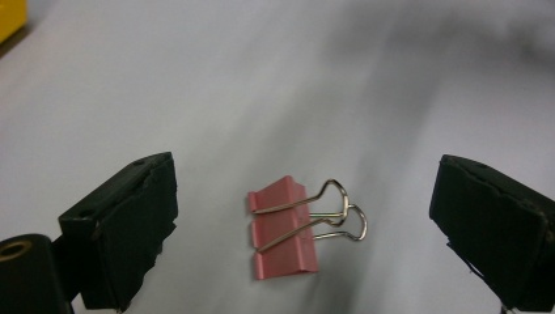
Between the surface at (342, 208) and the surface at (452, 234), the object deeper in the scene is the surface at (342, 208).
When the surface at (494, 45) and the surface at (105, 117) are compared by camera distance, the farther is the surface at (494, 45).
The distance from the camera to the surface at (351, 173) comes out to 15.6 cm.
